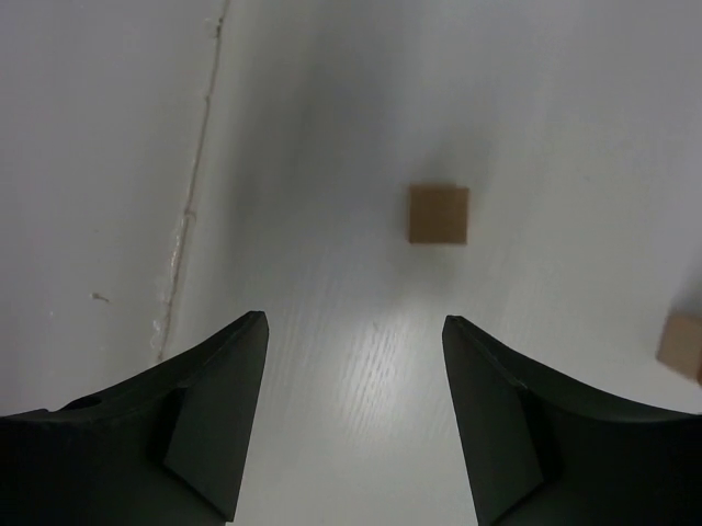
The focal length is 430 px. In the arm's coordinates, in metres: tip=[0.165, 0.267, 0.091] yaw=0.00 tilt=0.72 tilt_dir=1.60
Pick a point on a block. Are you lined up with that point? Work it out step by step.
Block: pixel (437, 205)
Where the gripper would land if lowered straight down: (357, 281)
Gap right in the image: about 0.041 m
Gap up in the image: about 0.044 m
Image right, in the arm's axes = (cos(yaw), sin(yaw)) = (cos(0.00), sin(0.00)) = (1.000, 0.000)
Image up, in the arm's axes = (-sin(yaw), cos(yaw)) = (0.000, 1.000)
Move = gap right * image right + gap up * image up = 0.041 * (1.000, 0.000) + 0.044 * (0.000, 1.000) = (0.041, 0.044) m
New position = tip + move = (0.165, 0.267) + (0.041, 0.044) = (0.206, 0.311) m
Distance to move = sqrt(0.041^2 + 0.044^2) = 0.060 m
Lined up (within 0.02 m)? 0.060 >= 0.02, so no
